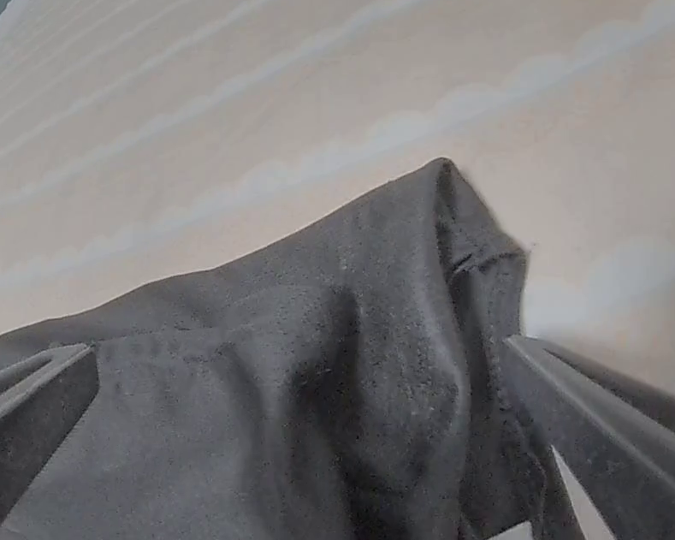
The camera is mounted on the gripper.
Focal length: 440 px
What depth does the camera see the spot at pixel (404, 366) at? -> 118 mm
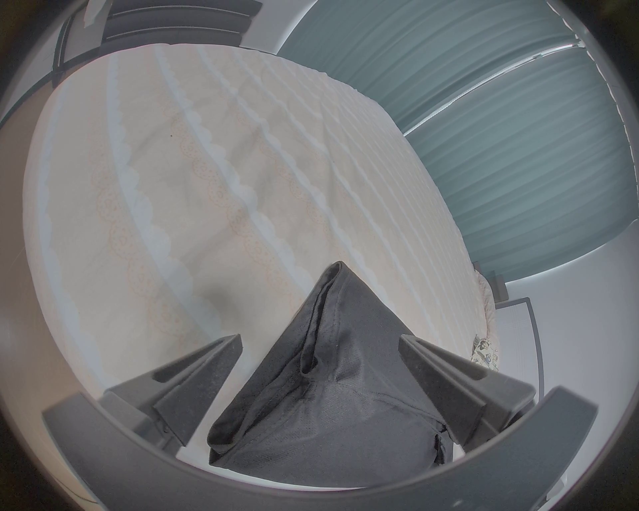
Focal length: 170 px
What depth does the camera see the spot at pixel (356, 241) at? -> 214 mm
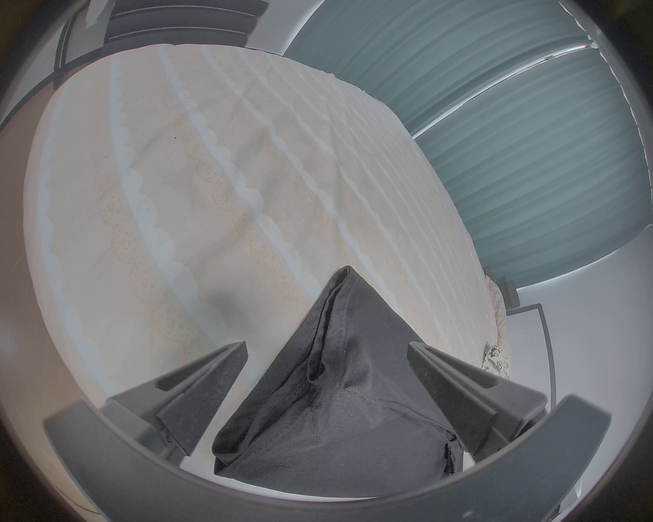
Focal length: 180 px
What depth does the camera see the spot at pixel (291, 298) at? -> 134 mm
